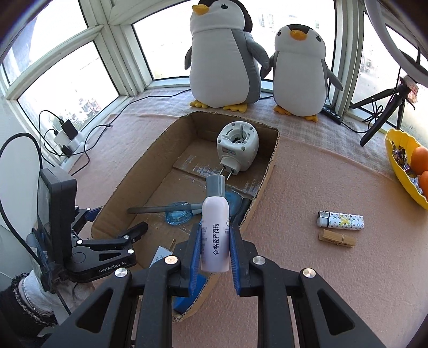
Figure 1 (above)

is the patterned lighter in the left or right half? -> right
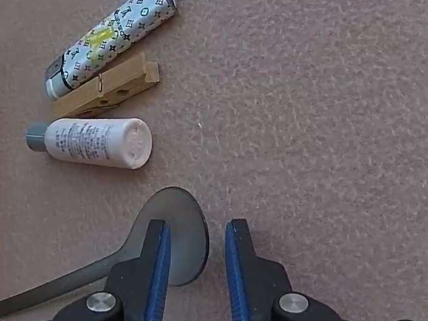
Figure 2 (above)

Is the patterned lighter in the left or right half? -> left
